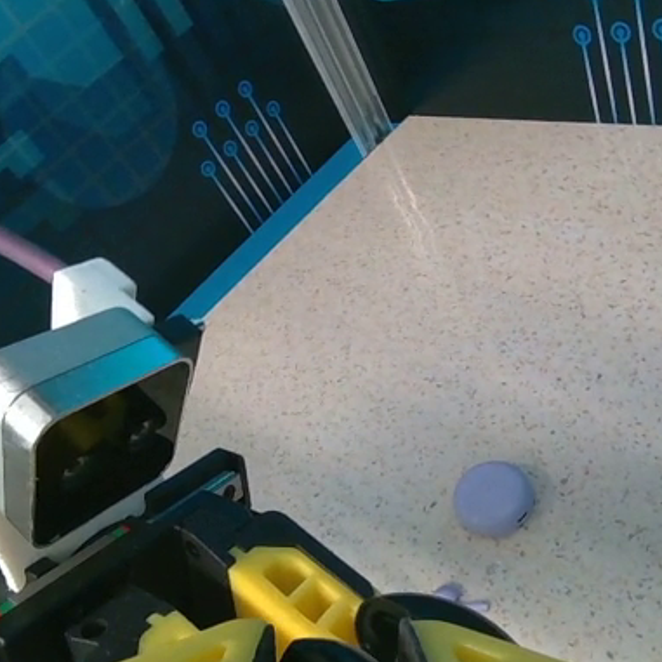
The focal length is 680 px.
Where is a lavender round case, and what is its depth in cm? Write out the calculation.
Location: (494, 496)
Edges: (455, 487), (532, 509)
Apparent size = sqrt((532 - 455)^2 + (509 - 487)^2) = 80 px
Real size: about 4.9 cm
Depth = focal length * real size / apparent size = 680 * 4.9 / 80 = 41.7 cm
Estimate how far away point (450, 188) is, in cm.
68.8
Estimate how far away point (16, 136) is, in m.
0.657
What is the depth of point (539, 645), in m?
0.366
